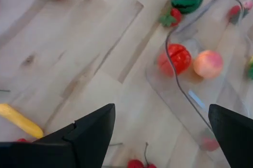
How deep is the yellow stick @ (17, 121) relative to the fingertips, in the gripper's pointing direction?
0.067m.

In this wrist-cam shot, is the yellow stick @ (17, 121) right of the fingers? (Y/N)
N.

